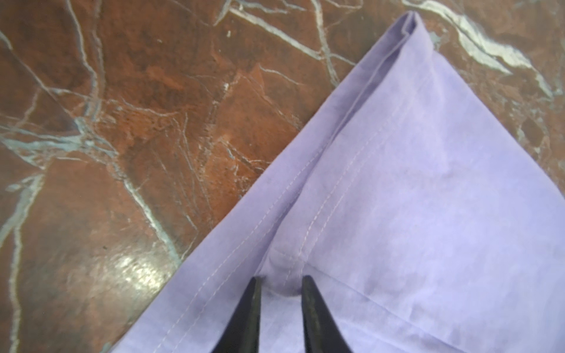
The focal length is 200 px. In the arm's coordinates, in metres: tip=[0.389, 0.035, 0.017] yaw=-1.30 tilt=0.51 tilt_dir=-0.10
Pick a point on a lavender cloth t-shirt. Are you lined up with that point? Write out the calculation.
Lavender cloth t-shirt: at (405, 204)
Where the gripper would land: (279, 289)
Gap right in the image: about 0.067 m
Gap up in the image: about 0.037 m
Image right, in the arm's axes = (cos(yaw), sin(yaw)) = (cos(-1.30), sin(-1.30)) = (0.267, -0.964)
Image up, in the arm's axes = (-sin(yaw), cos(yaw)) = (0.964, 0.267)
Move = gap right * image right + gap up * image up = 0.067 * (0.267, -0.964) + 0.037 * (0.964, 0.267) = (0.054, -0.055) m
Goal = tip + move = (0.389, 0.035) + (0.054, -0.055) = (0.443, -0.020) m
Distance to move = sqrt(0.054^2 + (-0.055)^2) = 0.077 m
Lined up (within 0.02 m)? 0.077 >= 0.02, so no
